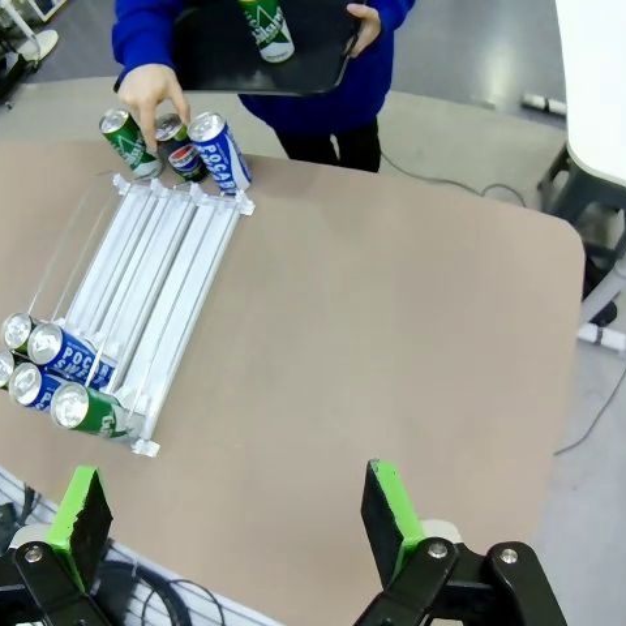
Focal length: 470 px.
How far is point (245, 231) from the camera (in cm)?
66.2
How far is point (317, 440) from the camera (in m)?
0.544
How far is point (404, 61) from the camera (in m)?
1.821
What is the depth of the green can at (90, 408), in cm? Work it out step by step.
True size ~ 4.8 cm
Endpoints: (86, 432), (95, 389)
Size in pixels = sqrt((95 - 86)**2 + (432 - 389)**2) = 44 px
Distance from the camera = focal length * true size / size in pixels = 470 * 4.8 / 44 = 51.3 cm
